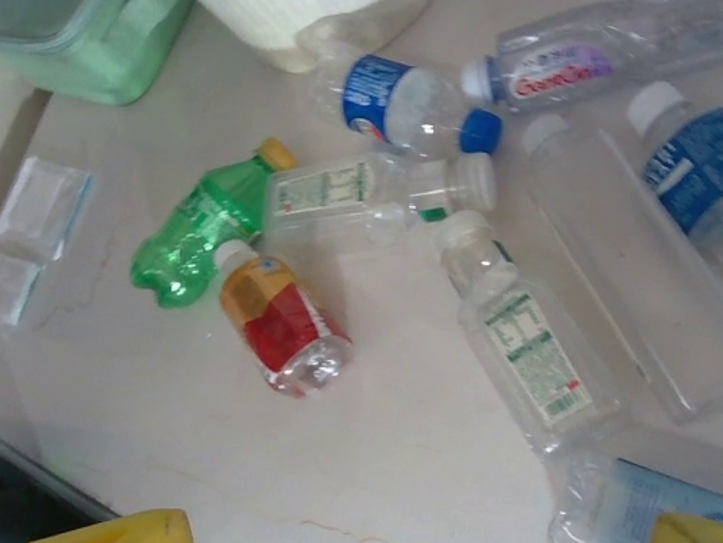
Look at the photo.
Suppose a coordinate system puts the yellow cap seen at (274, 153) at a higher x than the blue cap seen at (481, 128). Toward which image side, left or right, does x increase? Left
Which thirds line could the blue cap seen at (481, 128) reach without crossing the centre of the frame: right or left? Right
